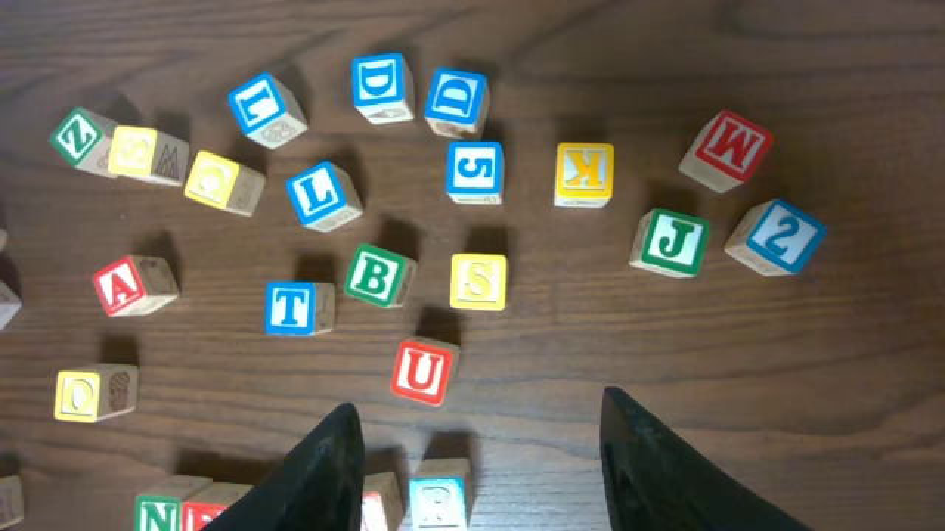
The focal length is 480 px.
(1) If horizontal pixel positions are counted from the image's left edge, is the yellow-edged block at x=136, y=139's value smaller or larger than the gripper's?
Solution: Smaller.
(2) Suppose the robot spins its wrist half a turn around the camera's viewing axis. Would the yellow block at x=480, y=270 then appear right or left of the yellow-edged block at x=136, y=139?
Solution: Left.
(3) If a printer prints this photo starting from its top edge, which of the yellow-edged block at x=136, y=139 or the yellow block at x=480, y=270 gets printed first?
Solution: The yellow-edged block.
